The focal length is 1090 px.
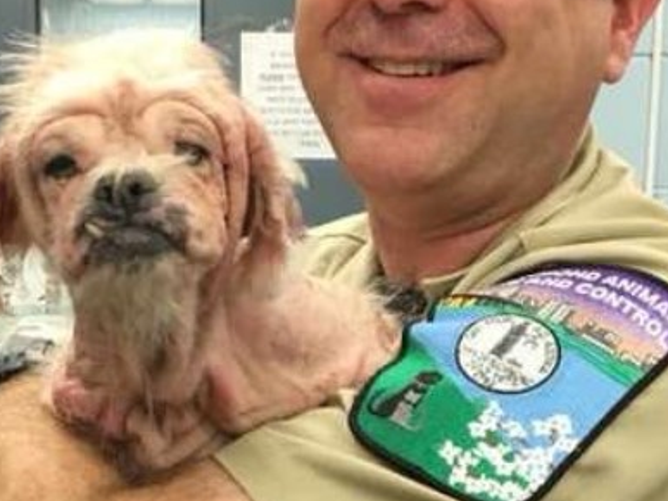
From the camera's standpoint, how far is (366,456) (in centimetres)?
75

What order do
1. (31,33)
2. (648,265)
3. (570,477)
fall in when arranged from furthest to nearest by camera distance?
(31,33), (648,265), (570,477)

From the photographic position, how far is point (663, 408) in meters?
0.76

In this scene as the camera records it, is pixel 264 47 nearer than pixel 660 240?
No

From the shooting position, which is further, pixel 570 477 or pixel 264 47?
pixel 264 47

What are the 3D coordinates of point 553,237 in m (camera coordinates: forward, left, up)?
(0.92, -0.18, 0.01)

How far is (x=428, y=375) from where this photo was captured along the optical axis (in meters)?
0.77

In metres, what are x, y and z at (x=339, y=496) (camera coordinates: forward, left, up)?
(0.74, 0.00, -0.16)

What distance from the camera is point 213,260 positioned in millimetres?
888

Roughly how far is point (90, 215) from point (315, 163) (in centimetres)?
121

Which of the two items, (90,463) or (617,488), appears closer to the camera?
(617,488)

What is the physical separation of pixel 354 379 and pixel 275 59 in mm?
1091

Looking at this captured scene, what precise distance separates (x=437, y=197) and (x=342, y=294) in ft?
0.45

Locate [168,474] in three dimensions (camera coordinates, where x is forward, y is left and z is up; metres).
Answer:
(0.84, 0.13, -0.17)

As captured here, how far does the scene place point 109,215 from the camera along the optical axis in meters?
0.82

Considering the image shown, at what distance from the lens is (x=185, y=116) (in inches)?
33.9

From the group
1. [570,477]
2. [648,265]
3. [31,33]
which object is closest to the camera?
[570,477]

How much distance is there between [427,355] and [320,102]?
1.26 feet

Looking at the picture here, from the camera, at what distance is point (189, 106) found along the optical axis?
86cm

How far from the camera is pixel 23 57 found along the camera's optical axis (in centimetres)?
100

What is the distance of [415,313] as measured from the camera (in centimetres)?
108

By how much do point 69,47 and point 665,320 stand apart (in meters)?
0.54

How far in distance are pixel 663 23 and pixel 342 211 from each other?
0.68 meters
